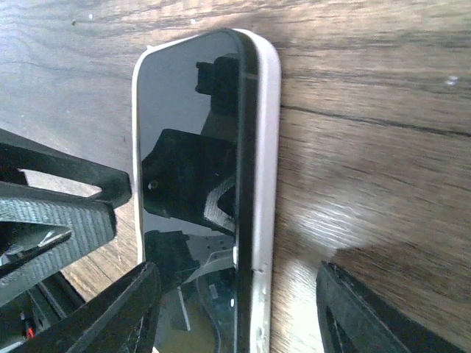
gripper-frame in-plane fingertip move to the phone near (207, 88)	0.01m to the left / 0.06m up
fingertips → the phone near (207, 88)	0.07m
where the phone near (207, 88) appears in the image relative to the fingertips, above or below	above
